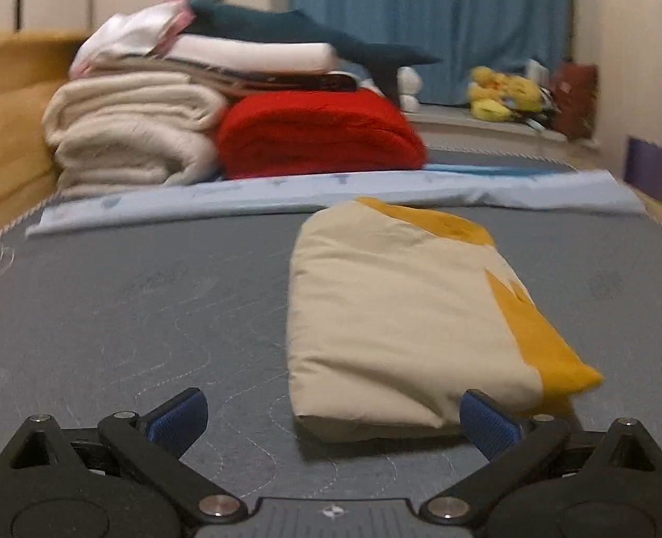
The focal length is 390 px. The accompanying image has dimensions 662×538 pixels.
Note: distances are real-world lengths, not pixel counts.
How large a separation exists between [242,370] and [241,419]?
7.4cm

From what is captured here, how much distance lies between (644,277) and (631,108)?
1194 mm

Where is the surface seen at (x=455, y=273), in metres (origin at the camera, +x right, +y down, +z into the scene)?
(0.160, 0.004, 0.484)

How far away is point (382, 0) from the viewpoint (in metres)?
1.769

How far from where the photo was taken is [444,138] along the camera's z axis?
4.929ft

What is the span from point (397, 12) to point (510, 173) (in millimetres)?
1318

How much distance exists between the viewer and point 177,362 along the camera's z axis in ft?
1.466

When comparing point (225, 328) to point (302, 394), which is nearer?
point (302, 394)

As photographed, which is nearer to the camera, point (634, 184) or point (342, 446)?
point (342, 446)

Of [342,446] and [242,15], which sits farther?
[242,15]

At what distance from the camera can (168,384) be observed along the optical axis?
0.413 meters

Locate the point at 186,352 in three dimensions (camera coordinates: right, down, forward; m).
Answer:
(-0.184, 0.104, 0.464)

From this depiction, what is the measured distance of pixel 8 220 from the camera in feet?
2.824

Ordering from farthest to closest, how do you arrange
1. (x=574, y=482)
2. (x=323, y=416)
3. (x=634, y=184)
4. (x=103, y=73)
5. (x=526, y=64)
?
(x=526, y=64) → (x=634, y=184) → (x=103, y=73) → (x=323, y=416) → (x=574, y=482)

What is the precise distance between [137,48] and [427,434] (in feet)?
4.010

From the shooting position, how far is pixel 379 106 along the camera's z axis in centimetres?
105.0

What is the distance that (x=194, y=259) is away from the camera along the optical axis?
0.686 meters

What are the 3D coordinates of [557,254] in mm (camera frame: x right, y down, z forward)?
(463, -37, 702)

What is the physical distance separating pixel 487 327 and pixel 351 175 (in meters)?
0.719

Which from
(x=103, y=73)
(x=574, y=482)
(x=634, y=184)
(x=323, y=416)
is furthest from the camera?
(x=634, y=184)

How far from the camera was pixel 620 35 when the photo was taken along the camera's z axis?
1140 mm

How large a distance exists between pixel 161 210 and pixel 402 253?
2.021ft

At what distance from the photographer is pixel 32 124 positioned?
0.915 meters
